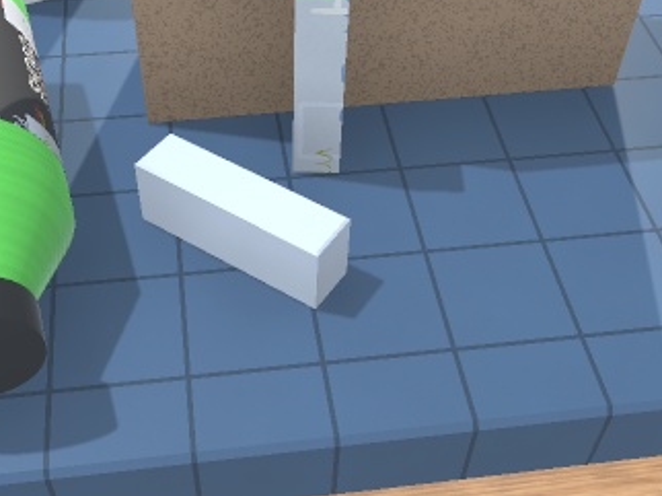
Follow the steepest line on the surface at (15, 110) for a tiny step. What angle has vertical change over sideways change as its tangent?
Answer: 44°
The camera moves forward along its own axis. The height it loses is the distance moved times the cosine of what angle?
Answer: 42°
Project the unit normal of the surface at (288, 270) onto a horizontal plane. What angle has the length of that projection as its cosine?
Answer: 0°
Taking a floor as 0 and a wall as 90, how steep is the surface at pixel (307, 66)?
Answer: 90°
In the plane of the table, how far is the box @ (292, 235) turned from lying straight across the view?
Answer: 32°
